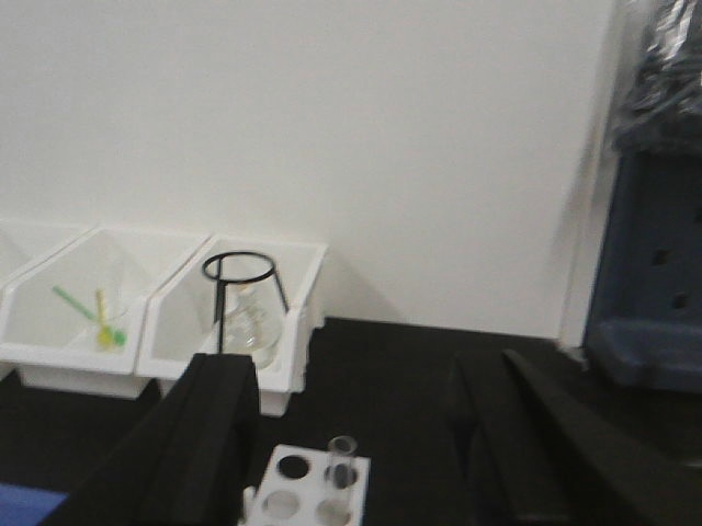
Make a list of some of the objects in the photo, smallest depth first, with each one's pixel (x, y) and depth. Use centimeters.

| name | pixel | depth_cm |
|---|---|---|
| black plastic bag | [661, 112] | 51.3 |
| black ring stand | [222, 284] | 56.9 |
| white plastic bin | [179, 323] | 60.4 |
| white plastic bin | [48, 329] | 62.3 |
| clear glass bottle | [249, 330] | 62.4 |
| yellow plastic tool | [105, 339] | 64.1 |
| blue plastic object | [644, 329] | 65.4 |
| white plastic bin | [23, 244] | 76.0 |

